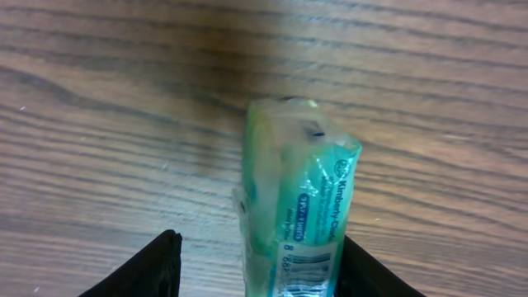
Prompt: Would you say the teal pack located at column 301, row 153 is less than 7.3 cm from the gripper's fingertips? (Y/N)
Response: Y

